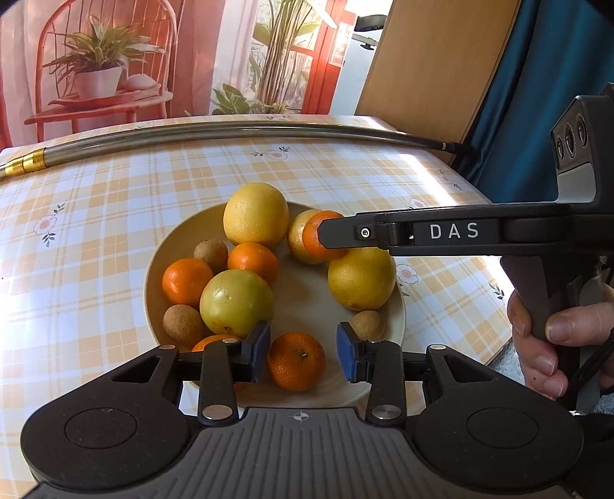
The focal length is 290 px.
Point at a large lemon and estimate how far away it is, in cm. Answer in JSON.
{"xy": [256, 213], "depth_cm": 21.6}
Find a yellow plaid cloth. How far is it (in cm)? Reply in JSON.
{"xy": [81, 229], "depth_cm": 22.5}
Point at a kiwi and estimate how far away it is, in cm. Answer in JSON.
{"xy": [182, 321], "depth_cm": 16.4}
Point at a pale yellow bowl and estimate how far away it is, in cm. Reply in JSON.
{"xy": [306, 305], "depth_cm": 22.5}
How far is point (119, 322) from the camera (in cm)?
17.8
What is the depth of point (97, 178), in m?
0.281
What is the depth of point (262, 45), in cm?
62.2
